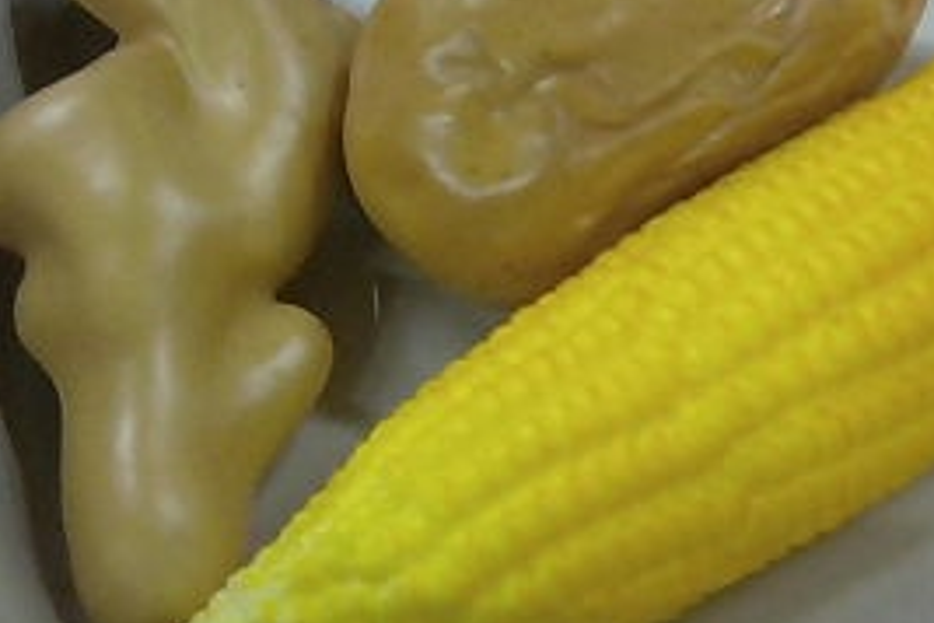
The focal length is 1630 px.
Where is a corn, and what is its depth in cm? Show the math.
Pixel: (897, 281)
Edge pixels: (701, 195), (881, 500)
Size in pixels = √((881 − 701)² + (500 − 195)²) = 354 px
Real size ≈ 4.3 cm
Depth = focal length × real size / size in pixels = 1630 × 4.3 / 354 = 19.8 cm
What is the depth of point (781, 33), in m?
0.203
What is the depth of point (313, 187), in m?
0.213
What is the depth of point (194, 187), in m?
0.204
